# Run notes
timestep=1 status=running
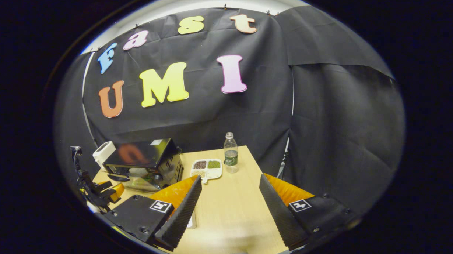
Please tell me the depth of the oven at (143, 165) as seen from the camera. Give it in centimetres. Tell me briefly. The depth of the oven at (143, 165) is 31.6 cm.
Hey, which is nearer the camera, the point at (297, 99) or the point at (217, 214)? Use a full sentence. Of the point at (297, 99) and the point at (217, 214), nearest the camera position is the point at (217, 214).
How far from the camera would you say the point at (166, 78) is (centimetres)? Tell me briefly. The depth of the point at (166, 78) is 65.5 cm.
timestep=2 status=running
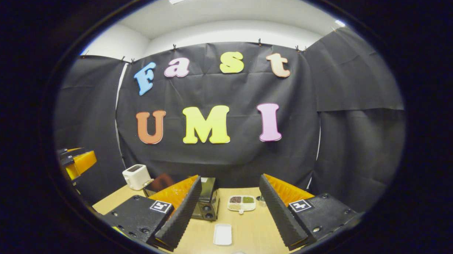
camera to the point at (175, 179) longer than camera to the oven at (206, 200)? yes
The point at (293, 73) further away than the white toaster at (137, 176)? yes
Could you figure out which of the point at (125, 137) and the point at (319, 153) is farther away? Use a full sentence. In terms of distance to the camera, between the point at (125, 137) and the point at (319, 153) the larger belongs to the point at (125, 137).
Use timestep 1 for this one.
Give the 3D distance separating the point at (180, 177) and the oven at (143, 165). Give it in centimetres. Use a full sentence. Going straight from the point at (180, 177) to the oven at (143, 165) covers 23.4 cm.
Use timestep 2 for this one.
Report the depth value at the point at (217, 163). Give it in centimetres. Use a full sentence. The point at (217, 163) appears at a camera distance of 84.8 cm.
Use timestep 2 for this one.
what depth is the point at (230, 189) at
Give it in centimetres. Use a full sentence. Along the camera's viewing axis, the point at (230, 189) is 71.5 cm out.
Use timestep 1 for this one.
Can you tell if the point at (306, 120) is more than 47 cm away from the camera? yes
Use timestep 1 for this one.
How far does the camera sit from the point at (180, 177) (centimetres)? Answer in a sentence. The camera's distance to the point at (180, 177) comes out to 49.6 cm.
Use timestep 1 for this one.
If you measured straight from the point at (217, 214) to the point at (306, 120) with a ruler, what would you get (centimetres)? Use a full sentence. As the crow flies, the point at (217, 214) to the point at (306, 120) is 80.2 cm.
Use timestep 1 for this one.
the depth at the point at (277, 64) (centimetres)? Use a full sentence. Seen from the camera, the point at (277, 64) lies at a depth of 69.1 cm.
